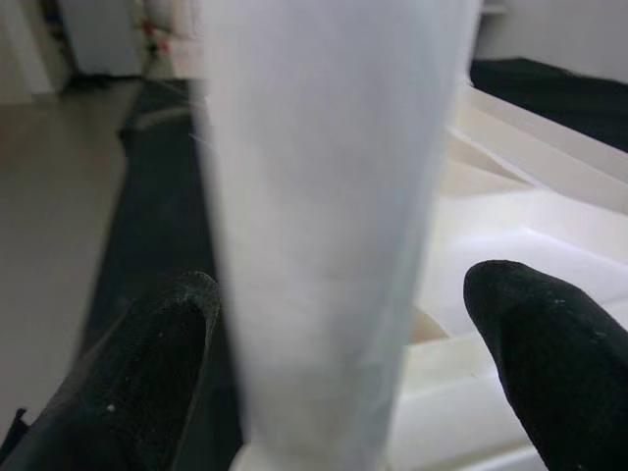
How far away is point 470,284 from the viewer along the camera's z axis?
0.10 m

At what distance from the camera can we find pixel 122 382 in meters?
0.06

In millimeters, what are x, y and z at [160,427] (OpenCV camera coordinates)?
(-27, 33, 67)

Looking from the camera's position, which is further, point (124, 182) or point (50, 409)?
point (124, 182)

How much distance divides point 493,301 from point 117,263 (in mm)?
286

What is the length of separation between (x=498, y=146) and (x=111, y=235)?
1.211ft

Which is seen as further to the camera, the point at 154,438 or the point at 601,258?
the point at 601,258

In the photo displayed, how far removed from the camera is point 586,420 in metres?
0.06

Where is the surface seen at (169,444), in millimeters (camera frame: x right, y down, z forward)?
(-27, 37, 70)

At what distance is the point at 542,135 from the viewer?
0.40 meters

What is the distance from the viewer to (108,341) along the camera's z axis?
6.8cm

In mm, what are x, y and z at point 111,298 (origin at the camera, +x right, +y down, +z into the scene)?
(-142, 44, 269)

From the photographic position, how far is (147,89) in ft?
2.29

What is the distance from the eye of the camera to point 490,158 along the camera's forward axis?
37.7 cm

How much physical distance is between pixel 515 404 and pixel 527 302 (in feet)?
0.07

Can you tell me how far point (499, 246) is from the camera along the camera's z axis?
27.4 cm

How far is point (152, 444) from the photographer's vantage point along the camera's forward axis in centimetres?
6.4

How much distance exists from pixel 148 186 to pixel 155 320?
1.185ft

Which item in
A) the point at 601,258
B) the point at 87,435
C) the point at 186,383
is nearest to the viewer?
the point at 87,435

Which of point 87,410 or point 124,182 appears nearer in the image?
point 87,410

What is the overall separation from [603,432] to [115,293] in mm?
282

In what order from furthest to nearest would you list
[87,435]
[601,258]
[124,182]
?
[124,182] → [601,258] → [87,435]

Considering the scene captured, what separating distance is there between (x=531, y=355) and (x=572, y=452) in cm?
1.6
